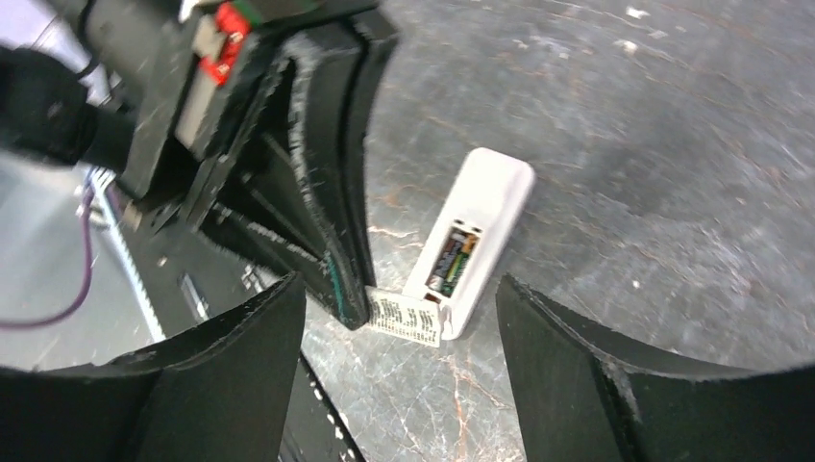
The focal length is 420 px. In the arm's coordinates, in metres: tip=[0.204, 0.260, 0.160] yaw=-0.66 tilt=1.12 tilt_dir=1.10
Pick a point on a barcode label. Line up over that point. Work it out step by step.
Barcode label: at (403, 317)
Spot straight below the gripper: (479, 294)
Gap right in the image: about -0.010 m
Gap up in the image: about -0.014 m
Image right, in the arm's axes = (cos(yaw), sin(yaw)) = (cos(-0.66), sin(-0.66)) = (0.790, -0.613)
Image up, in the arm's axes = (-sin(yaw), cos(yaw)) = (0.613, 0.790)
Move = gap right * image right + gap up * image up = -0.010 * (0.790, -0.613) + (-0.014) * (0.613, 0.790) = (-0.016, -0.005) m
Target = tip + move = (0.204, 0.260) + (-0.016, -0.005) = (0.188, 0.255) m
Distance to move = sqrt((-0.016)^2 + (-0.005)^2) = 0.017 m
Lined up to begin with (within 0.02 m)? 0.017 < 0.02, so yes
